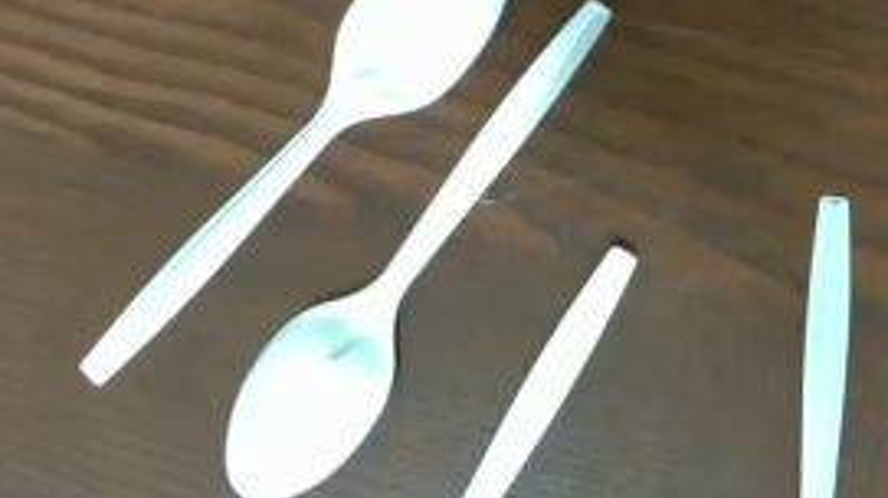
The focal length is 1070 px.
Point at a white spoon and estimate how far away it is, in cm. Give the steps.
Location: (316, 391)
Edge pixels: (244, 497), (548, 42)
Apparent size = √((548 - 244)² + (497 - 42)²) = 547 px
Actual size ≈ 15.2 cm
Distance = focal length · actual size / apparent size = 1070 · 15.2 / 547 = 29.7 cm
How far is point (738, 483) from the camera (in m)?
0.290
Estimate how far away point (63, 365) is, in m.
0.298
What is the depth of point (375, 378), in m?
0.293
